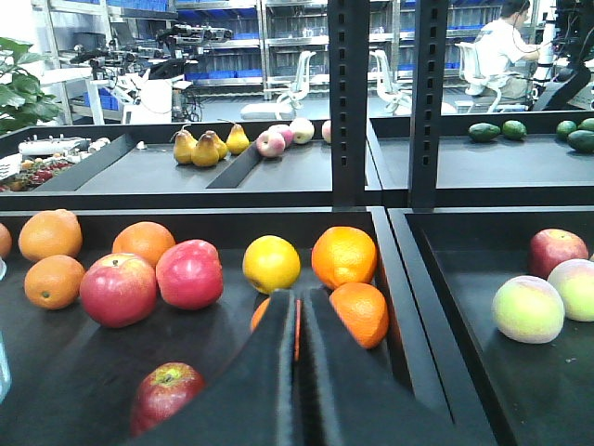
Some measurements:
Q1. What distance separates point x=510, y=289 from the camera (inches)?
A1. It's about 21.3 in away.

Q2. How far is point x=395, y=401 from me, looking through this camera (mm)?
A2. It's 70 mm away.

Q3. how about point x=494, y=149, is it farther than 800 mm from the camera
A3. Yes

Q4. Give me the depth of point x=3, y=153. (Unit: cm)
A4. Maybe 144.3 cm.

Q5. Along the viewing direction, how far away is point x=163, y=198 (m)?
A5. Around 0.895 m.

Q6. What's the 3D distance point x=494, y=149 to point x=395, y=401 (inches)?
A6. Estimated: 54.4 in.

